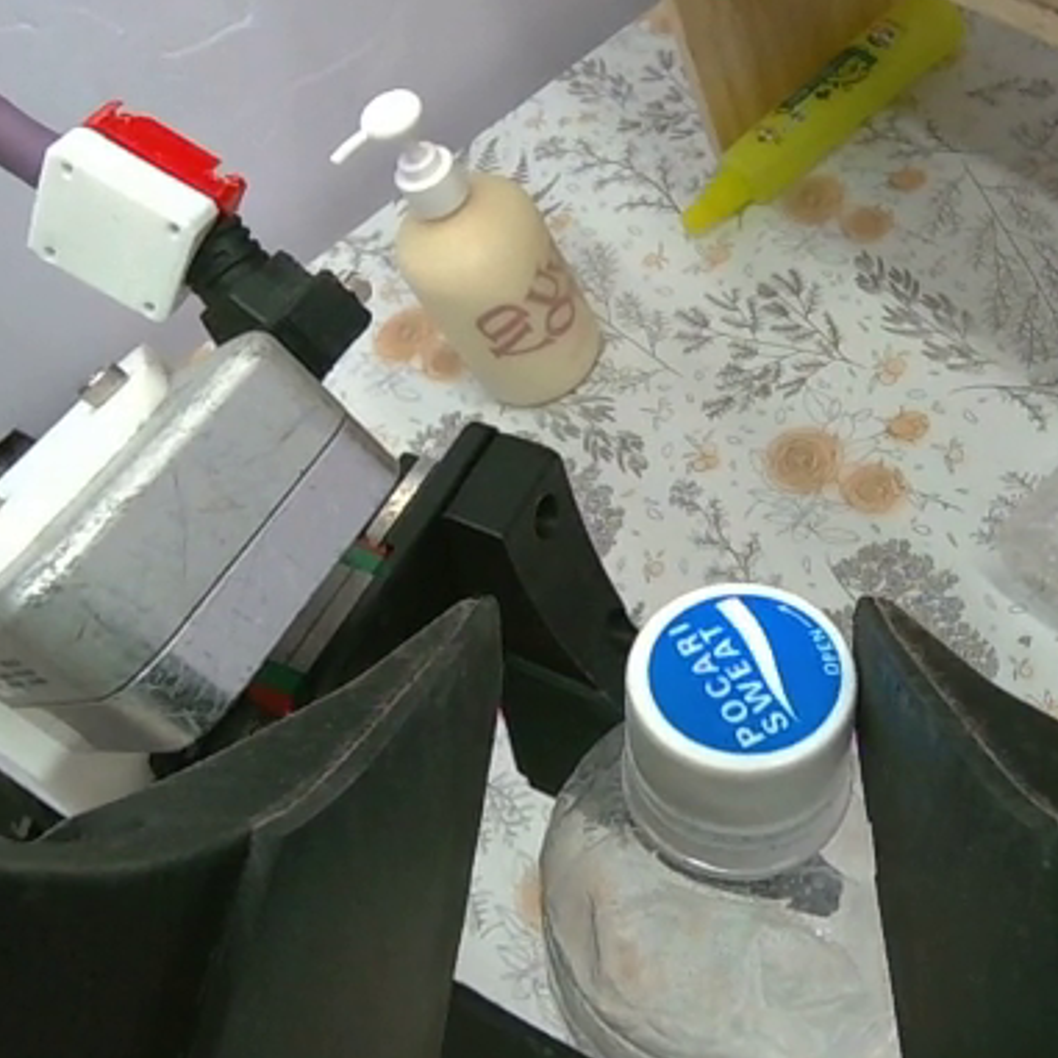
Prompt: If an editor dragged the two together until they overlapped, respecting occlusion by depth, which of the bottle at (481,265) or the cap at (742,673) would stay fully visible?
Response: the cap

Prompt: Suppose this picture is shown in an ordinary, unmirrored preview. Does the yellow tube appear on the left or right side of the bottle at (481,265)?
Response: right

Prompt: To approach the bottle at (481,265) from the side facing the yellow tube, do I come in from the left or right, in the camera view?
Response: right

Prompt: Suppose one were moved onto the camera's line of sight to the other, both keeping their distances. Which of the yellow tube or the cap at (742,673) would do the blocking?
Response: the cap

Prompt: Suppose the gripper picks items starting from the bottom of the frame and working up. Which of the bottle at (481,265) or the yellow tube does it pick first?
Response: the bottle

